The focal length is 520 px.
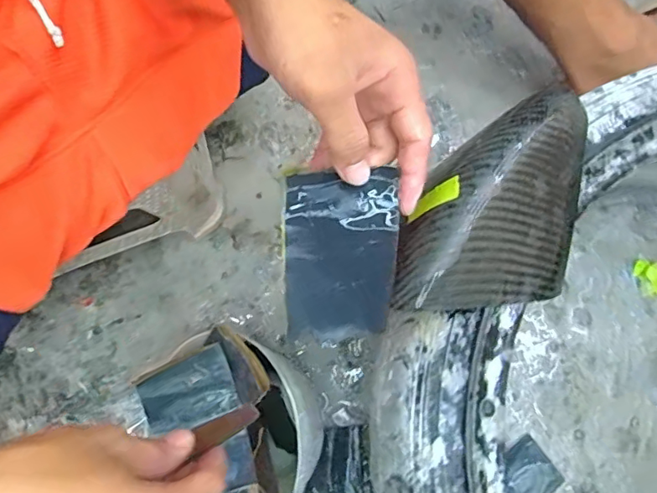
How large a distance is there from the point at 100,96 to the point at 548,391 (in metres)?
0.513

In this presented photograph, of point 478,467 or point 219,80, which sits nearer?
point 478,467

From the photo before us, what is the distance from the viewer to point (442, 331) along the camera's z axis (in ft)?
1.142

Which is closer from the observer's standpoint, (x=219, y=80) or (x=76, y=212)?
(x=76, y=212)

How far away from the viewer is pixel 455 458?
1.079 ft

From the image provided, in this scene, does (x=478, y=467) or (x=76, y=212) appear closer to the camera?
(x=478, y=467)

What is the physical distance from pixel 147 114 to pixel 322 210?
0.643 feet

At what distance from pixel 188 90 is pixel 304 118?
0.670 ft

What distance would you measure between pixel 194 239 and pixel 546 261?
1.268 feet

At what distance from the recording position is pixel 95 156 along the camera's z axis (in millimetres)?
402

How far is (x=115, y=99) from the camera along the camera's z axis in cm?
39.7

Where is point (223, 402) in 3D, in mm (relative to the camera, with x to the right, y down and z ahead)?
(-85, 126, 424)

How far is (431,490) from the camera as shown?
33.0 cm

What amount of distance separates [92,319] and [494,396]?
1.447 feet

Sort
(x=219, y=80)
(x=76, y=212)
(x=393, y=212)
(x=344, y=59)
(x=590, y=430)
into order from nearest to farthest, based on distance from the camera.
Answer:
(x=344, y=59) → (x=393, y=212) → (x=76, y=212) → (x=219, y=80) → (x=590, y=430)

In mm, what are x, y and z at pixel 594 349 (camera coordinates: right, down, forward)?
(290, 112, 562)

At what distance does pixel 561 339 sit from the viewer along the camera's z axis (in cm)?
56.7

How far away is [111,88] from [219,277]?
0.843 feet

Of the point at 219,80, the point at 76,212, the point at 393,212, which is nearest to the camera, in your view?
the point at 393,212

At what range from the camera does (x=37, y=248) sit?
1.396ft

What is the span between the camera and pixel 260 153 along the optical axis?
0.620 metres

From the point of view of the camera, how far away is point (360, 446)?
1.796 feet

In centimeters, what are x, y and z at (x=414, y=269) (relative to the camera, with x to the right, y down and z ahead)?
(5.6, 1.5, 33.6)
